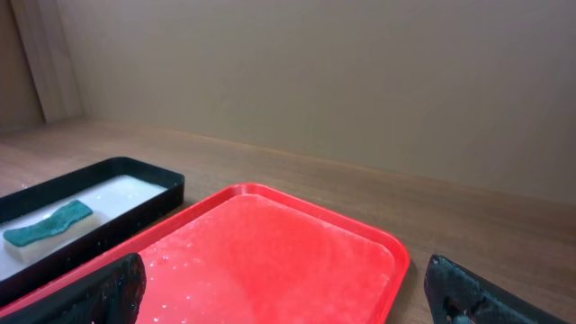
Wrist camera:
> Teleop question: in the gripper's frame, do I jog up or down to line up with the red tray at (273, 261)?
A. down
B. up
A
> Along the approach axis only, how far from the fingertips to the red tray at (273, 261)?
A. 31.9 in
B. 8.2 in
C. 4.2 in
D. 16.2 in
B
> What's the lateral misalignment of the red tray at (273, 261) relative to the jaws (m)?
left by 0.017 m
